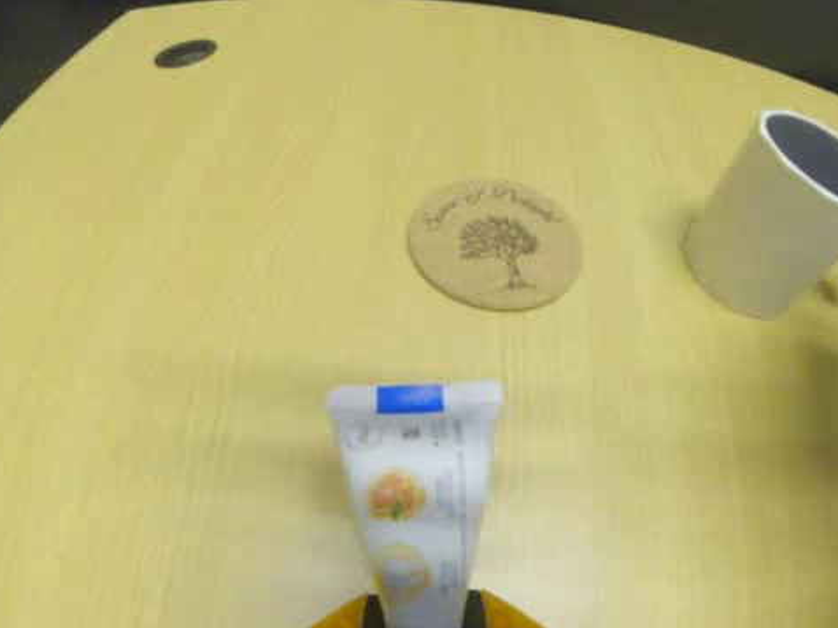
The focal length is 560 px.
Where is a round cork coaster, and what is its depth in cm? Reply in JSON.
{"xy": [490, 228], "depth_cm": 29.9}
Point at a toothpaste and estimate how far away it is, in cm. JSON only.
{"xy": [412, 430], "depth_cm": 11.3}
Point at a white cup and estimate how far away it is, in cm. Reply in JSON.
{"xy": [795, 206], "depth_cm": 21.8}
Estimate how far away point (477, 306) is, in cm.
27.5
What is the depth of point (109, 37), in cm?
40.9
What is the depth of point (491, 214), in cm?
30.5
